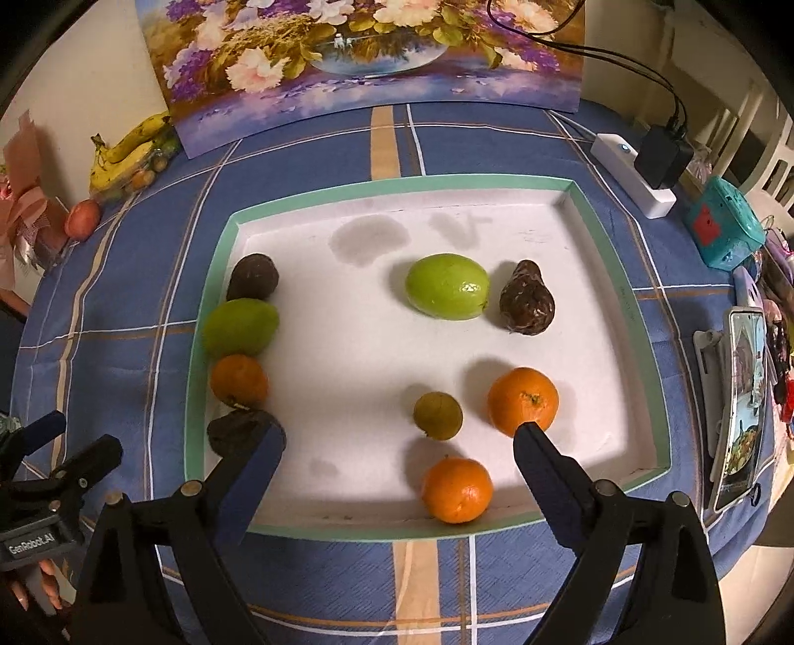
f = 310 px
With the small olive fruit at [438, 416] as the reference, the dark round fruit at [251, 277] lies to the left in the picture.
If the robot picked up the small olive fruit at [438, 416], it would carry it to the wrinkled dark fruit at [232, 431] by moving it to the left in the frame.
The power strip lies, in relation to the green fruit at [240, 327], on the right side of it in the image.
the on-screen vertical direction for getting the wrinkled dark fruit at [232, 431] to the power strip is up
Carrying the dark pear-shaped fruit at [527, 298] to the green fruit at [240, 327] means a horizontal move to the left in the frame.
Along the image's vertical axis, the wrinkled dark fruit at [232, 431] is displaced from the dark round fruit at [251, 277] in this direction: down.
